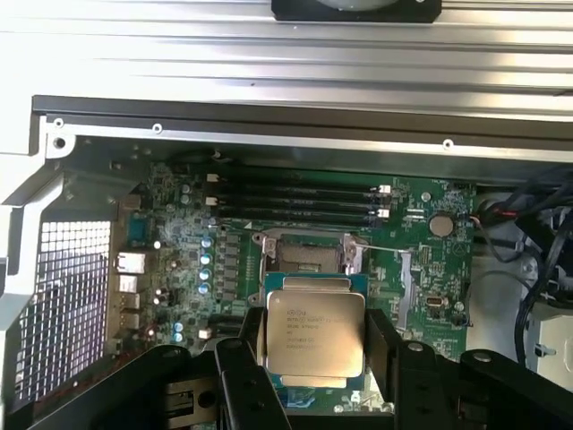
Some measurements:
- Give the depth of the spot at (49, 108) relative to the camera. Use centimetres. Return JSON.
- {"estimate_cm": 17.3}
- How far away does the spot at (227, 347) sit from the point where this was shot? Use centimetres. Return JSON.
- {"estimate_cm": 10.5}
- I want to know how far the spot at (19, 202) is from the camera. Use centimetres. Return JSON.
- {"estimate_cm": 18.7}
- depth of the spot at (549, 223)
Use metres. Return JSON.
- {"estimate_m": 0.296}
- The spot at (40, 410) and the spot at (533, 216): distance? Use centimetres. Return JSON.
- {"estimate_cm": 39.0}
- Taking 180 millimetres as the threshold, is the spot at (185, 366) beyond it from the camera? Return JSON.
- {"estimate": false}
